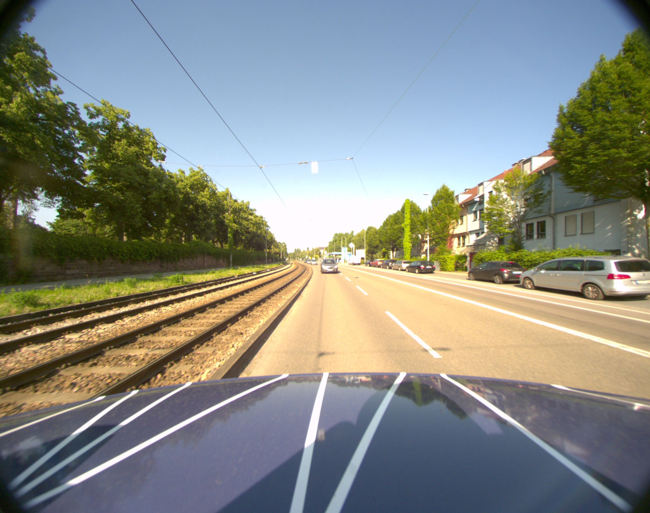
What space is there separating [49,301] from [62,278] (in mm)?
8942

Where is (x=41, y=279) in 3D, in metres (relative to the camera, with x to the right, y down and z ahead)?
(-15.61, 1.13, 12.51)

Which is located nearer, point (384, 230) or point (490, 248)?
point (490, 248)

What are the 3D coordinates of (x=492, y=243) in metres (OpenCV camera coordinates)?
(16.36, -1.53, 22.42)

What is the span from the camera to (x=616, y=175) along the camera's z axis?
1080 cm

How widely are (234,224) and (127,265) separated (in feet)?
88.6

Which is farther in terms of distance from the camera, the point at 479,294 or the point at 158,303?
the point at 479,294

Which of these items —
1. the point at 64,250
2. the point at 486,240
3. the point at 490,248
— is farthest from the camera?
the point at 486,240

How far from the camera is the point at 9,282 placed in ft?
36.5

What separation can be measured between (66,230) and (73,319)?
187ft

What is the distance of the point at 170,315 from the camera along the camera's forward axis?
22.7 ft

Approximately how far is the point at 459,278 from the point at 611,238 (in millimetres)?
9394

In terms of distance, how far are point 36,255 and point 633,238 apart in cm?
3381

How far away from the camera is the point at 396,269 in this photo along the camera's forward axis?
32.9 m

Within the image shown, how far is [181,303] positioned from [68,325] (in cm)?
282

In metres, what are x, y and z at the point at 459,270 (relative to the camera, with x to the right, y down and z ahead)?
(15.81, 1.37, 27.15)

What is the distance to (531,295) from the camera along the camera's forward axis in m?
11.5

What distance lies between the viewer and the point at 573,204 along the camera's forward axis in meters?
16.8

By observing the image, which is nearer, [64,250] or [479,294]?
[479,294]

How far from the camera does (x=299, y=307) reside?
797 cm

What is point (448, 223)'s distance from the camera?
2862cm

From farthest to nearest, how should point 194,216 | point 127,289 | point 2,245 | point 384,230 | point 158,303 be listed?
point 384,230 → point 194,216 → point 2,245 → point 127,289 → point 158,303

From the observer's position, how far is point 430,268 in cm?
2516
